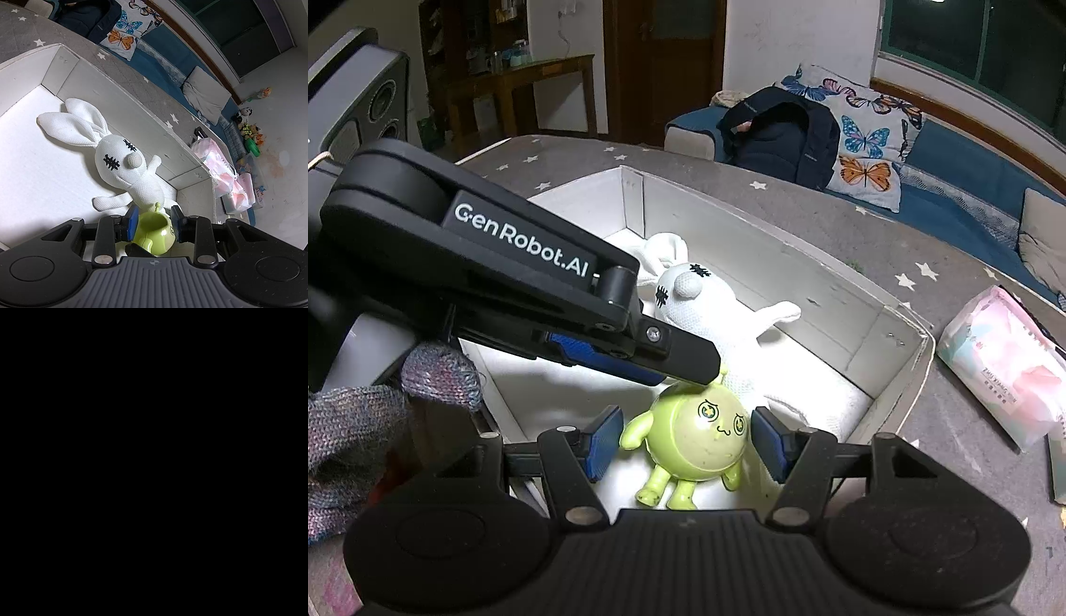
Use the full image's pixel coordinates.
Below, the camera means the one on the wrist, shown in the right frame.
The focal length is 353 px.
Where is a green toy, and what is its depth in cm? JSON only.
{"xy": [697, 437], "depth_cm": 12.7}
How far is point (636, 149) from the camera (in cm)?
52.1
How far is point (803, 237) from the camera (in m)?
0.345
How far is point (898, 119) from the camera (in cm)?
106.3
